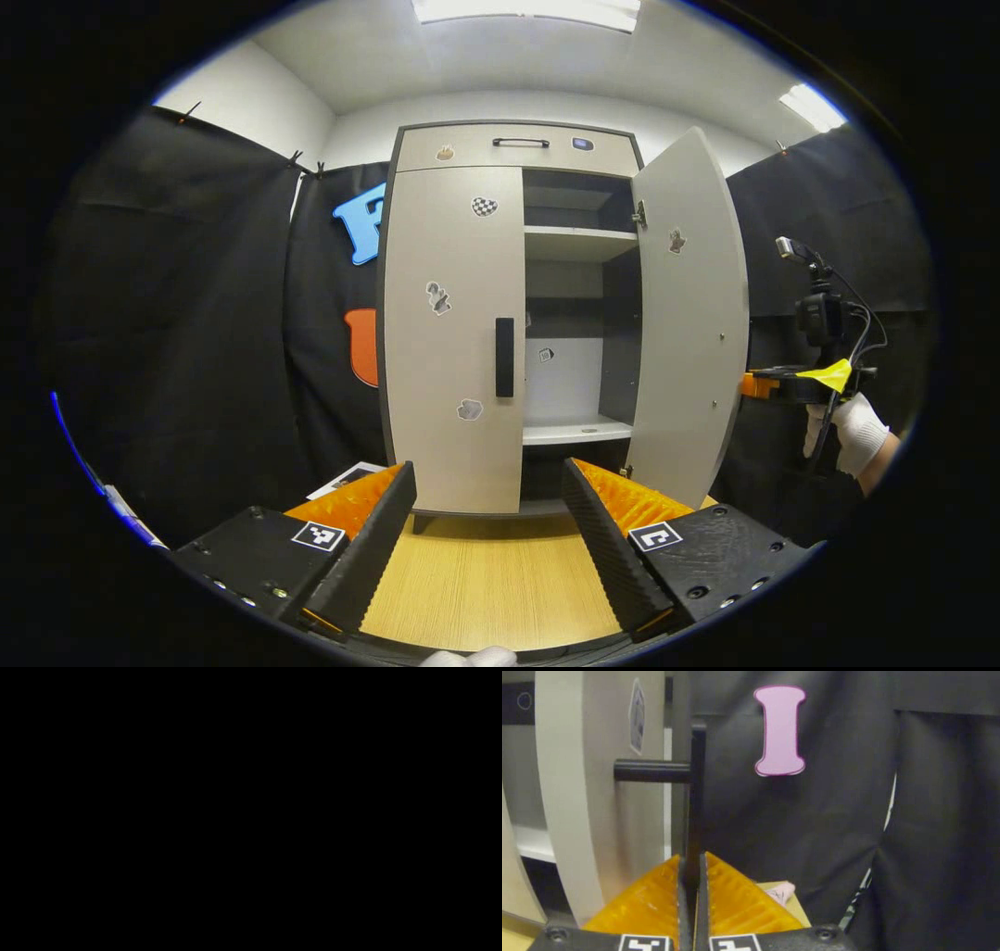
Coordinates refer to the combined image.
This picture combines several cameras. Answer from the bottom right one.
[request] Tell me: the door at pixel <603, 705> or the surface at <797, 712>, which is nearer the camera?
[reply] The door at pixel <603, 705>.
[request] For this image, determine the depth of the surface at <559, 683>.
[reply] About 2.3 inches.
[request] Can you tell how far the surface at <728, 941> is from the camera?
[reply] About 3.0 inches.
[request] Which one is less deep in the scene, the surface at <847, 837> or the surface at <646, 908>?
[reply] The surface at <646, 908>.
